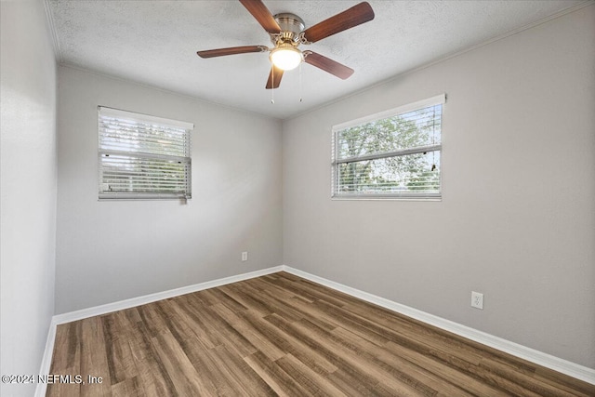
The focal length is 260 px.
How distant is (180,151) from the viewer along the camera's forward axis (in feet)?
10.9

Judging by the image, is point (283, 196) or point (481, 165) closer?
point (481, 165)

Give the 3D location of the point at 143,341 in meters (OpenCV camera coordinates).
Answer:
(-1.30, 1.21, 2.20)

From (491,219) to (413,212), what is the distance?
661 mm

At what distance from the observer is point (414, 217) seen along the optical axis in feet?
8.71

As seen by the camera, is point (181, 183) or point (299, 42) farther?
point (181, 183)

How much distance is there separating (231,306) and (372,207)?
1.95m

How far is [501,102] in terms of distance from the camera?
2.10 m

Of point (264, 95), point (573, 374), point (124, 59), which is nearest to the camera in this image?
point (573, 374)

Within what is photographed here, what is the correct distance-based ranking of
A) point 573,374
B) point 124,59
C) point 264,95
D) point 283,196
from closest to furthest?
1. point 573,374
2. point 124,59
3. point 264,95
4. point 283,196

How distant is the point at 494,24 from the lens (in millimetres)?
1957

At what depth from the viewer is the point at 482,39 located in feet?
7.02

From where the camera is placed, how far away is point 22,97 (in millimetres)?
1185

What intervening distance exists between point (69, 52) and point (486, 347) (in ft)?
14.3

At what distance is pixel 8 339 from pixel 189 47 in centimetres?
225

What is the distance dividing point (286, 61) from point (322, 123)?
180cm

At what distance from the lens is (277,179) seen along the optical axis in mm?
4305

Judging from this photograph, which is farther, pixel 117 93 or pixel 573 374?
pixel 117 93

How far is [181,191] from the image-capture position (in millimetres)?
3314

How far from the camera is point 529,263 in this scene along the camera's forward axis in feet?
6.48

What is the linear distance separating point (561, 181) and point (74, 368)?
3713 millimetres

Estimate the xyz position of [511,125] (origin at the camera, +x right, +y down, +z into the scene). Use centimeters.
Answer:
(169, -58, 205)

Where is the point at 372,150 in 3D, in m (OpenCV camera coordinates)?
(0.89, -0.57, 3.09)
